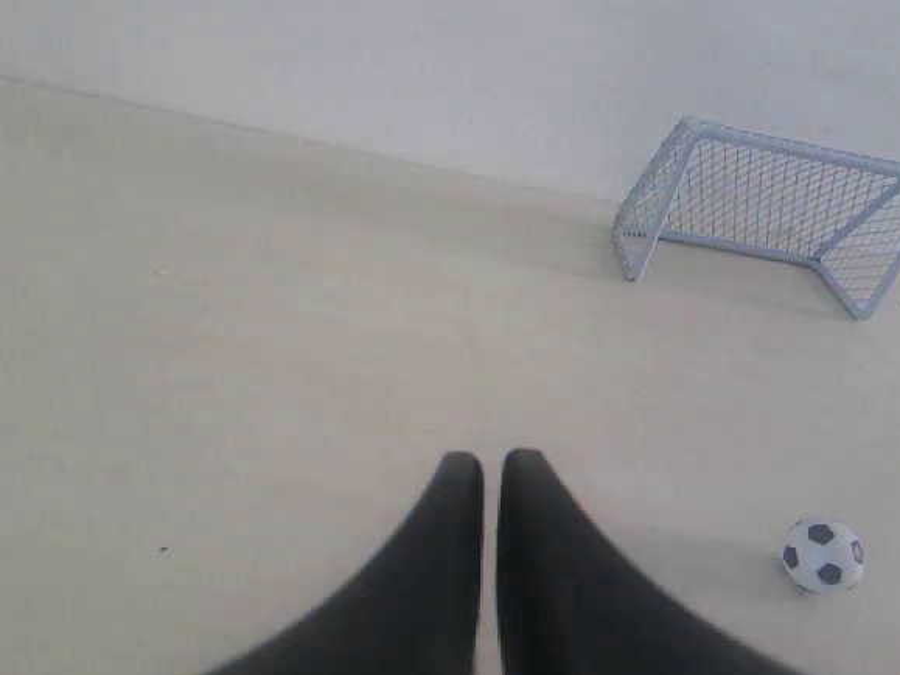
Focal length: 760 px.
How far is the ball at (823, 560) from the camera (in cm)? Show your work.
True span ≈ 3.2 cm
Opposite edges: (823, 518), (823, 591)
Span in the image = 591 - 518 = 73 px
Depth = focal length · true span / span in the image = 760 · 3.2 / 73 = 33.3 cm
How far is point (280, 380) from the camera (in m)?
0.399
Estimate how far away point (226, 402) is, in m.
0.377
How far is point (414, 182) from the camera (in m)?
0.643
